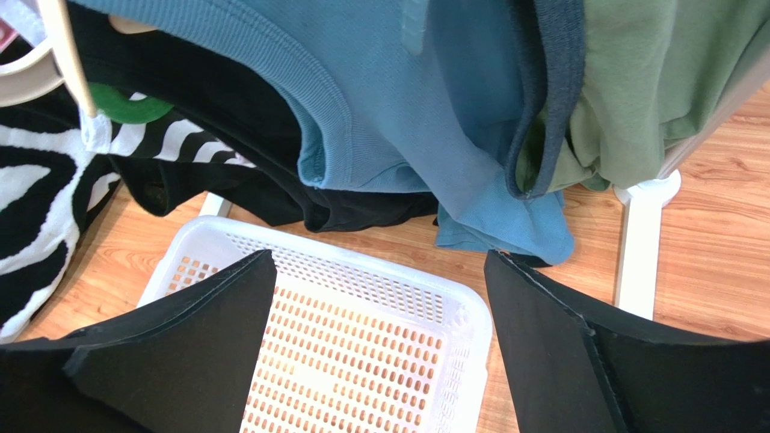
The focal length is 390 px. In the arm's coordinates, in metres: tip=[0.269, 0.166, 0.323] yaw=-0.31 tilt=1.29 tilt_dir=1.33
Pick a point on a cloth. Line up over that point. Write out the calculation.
Cloth: pixel (407, 113)
Where the gripper would land: (442, 336)
Gap right in the image: about 0.008 m, ignoring height (the point only appears left of the landing spot because of the viewpoint)
Gap up in the image: about 0.092 m
Image right, in the arm's axes = (cos(yaw), sin(yaw)) = (cos(-0.31), sin(-0.31)) = (0.952, -0.305)
Image up, in the arm's axes = (-sin(yaw), cos(yaw)) = (0.305, 0.952)
Move = gap right * image right + gap up * image up = 0.008 * (0.952, -0.305) + 0.092 * (0.305, 0.952) = (0.036, 0.085) m
Goal = tip + move = (0.269, 0.166) + (0.036, 0.085) = (0.305, 0.251) m
Distance to move = sqrt(0.036^2 + 0.085^2) = 0.092 m
Lined up to begin with (within 0.02 m)? 0.092 >= 0.02, so no
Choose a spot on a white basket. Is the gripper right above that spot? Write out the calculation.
White basket: pixel (375, 349)
Where the gripper would land: (442, 336)
Gap right in the image: about -0.076 m
Gap up in the image: about -0.012 m
Image right, in the arm's axes = (cos(yaw), sin(yaw)) = (cos(-0.31), sin(-0.31)) = (0.952, -0.305)
Image up, in the arm's axes = (-sin(yaw), cos(yaw)) = (0.305, 0.952)
Move = gap right * image right + gap up * image up = -0.076 * (0.952, -0.305) + (-0.012) * (0.305, 0.952) = (-0.076, 0.012) m
Goal = tip + move = (0.269, 0.166) + (-0.076, 0.012) = (0.193, 0.178) m
Distance to move = sqrt((-0.076)^2 + 0.012^2) = 0.077 m
Lined up (within 0.02 m)? 0.077 >= 0.02, so no
